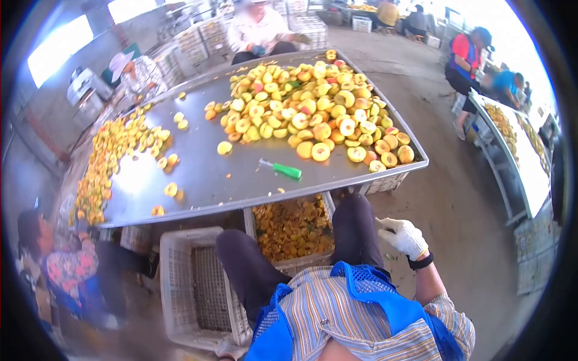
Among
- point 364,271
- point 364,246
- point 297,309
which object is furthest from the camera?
point 364,246

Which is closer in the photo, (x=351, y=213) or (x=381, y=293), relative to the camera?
(x=381, y=293)

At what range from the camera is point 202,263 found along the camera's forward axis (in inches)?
34.94

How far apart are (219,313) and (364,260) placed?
0.78 metres

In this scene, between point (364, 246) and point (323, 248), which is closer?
point (364, 246)

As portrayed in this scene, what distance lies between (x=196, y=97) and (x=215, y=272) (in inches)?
43.75

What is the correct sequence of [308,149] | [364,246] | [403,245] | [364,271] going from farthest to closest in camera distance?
[308,149] → [364,246] → [403,245] → [364,271]

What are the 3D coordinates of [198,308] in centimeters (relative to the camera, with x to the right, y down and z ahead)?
(-45.7, 69.7, 73.4)

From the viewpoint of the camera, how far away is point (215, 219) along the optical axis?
3.279 feet

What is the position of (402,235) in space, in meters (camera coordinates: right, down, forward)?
(0.283, 0.134, 0.360)

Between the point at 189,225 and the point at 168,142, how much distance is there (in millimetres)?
519

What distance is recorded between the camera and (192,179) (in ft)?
2.33

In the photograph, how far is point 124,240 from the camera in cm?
74.4

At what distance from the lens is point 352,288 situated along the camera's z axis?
0.27 m

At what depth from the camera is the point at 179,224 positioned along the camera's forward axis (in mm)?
1016

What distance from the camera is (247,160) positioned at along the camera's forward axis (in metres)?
0.71

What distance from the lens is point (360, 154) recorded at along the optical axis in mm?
624

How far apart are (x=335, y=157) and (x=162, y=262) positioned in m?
0.89

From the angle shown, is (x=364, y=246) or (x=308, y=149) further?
(x=308, y=149)

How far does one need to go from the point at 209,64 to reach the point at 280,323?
9.147ft

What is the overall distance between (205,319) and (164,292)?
0.975 ft

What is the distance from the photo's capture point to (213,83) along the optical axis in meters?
1.13

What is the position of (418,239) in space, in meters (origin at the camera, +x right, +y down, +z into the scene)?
(0.320, 0.144, 0.335)
